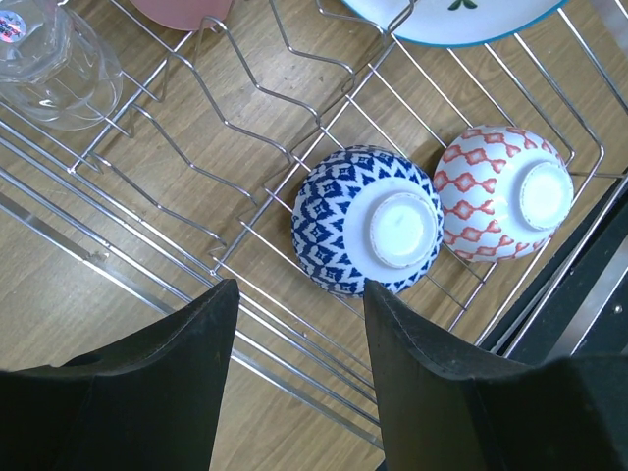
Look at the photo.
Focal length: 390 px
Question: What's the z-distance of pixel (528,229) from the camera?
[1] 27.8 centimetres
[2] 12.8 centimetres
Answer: 1

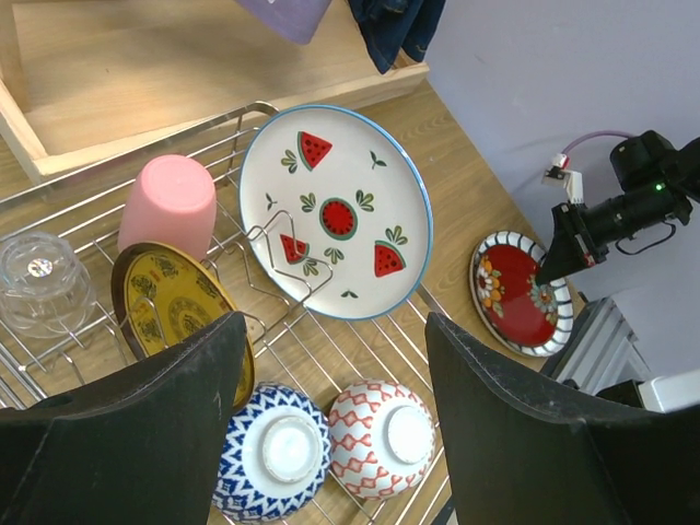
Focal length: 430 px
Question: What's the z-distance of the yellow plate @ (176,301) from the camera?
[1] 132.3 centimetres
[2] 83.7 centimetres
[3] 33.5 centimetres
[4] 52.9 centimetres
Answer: 3

